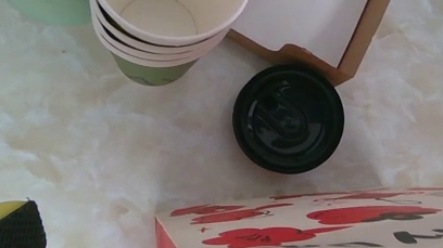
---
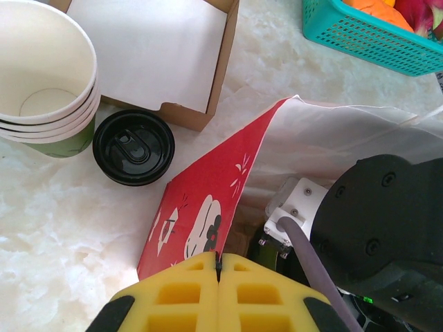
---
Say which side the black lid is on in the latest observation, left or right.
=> left
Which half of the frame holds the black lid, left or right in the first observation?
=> right
